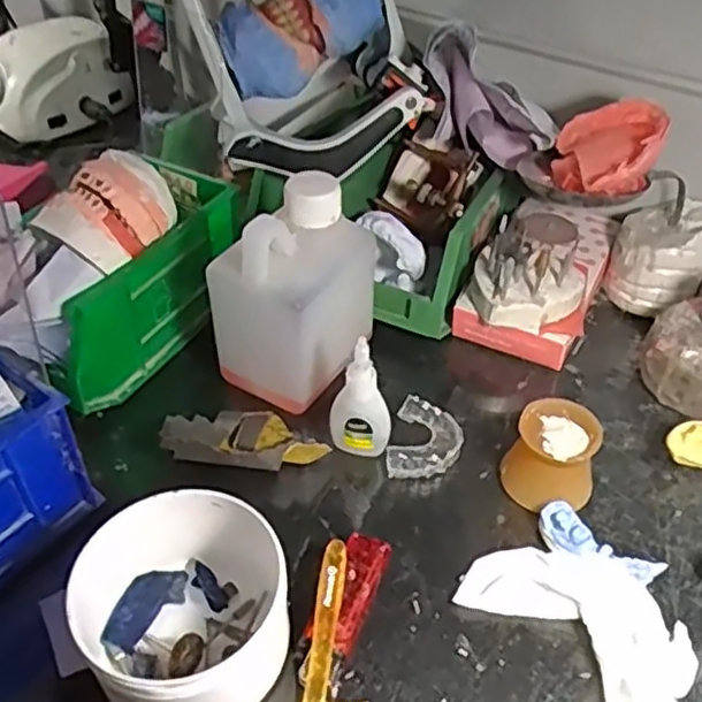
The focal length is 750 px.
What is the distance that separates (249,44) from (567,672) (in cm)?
41.5

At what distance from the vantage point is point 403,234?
512 millimetres

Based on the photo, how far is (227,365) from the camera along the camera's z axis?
0.473 m

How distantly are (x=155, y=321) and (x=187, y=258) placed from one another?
0.046m

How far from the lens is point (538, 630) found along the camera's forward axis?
0.377 m

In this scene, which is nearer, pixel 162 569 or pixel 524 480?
pixel 162 569

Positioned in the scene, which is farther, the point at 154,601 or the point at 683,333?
the point at 683,333

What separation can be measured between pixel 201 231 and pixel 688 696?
0.377 metres

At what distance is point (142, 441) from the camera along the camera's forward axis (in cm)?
46.5

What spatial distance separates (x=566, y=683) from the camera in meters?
0.357

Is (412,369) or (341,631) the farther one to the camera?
(412,369)

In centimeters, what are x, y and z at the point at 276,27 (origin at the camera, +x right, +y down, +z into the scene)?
(-4.9, -21.4, 49.7)

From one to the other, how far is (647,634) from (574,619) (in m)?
0.034

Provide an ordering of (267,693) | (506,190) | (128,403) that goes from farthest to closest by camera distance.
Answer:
(506,190) > (128,403) > (267,693)

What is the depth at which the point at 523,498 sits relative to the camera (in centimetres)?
42.9

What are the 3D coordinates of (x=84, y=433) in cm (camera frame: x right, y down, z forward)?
(-16.2, 5.0, 45.9)

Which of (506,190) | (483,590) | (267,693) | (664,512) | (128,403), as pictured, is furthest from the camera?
(506,190)

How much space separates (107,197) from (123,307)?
0.065 meters

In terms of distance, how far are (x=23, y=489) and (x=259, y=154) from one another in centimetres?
26.1

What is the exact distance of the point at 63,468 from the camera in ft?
1.286

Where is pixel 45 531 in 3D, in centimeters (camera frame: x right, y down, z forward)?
(-16.4, 9.6, 40.3)

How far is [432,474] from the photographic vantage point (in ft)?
1.446

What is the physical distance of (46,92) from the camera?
0.688m
